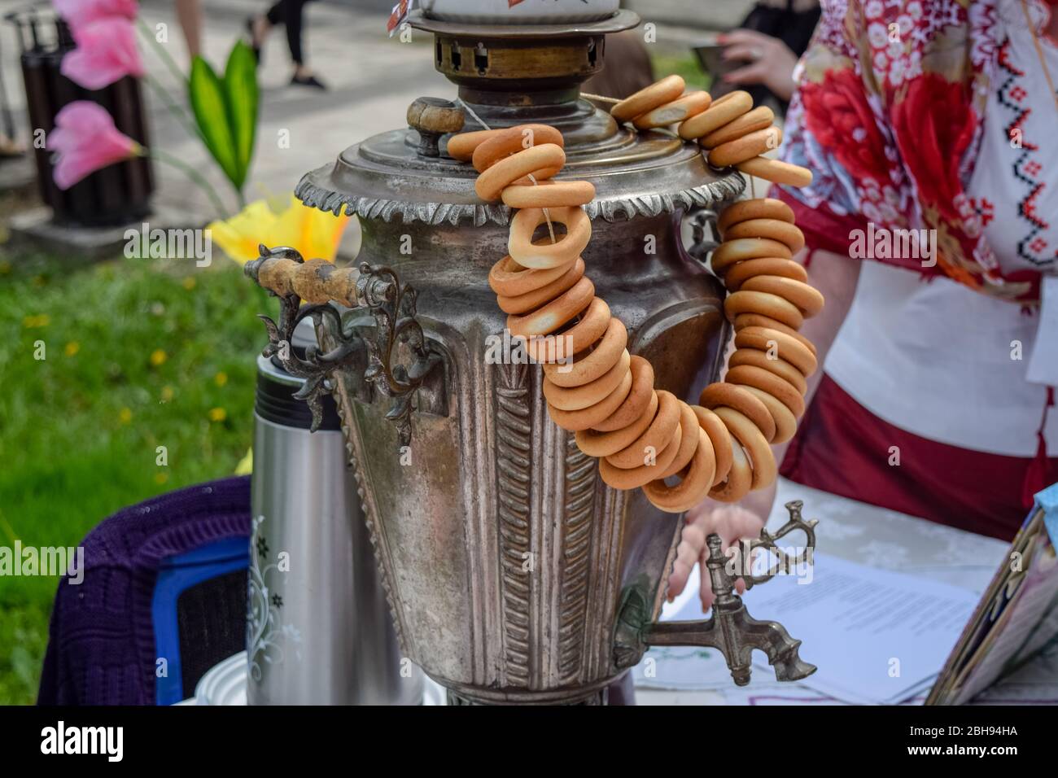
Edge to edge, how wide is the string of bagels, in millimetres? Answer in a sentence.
That'd be about 165 mm.
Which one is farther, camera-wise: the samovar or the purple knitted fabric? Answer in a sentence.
The purple knitted fabric, it's more distant.
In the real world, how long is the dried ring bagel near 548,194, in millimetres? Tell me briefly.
Estimated 48 mm.
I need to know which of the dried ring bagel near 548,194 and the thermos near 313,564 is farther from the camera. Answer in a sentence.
The thermos sits farther back.
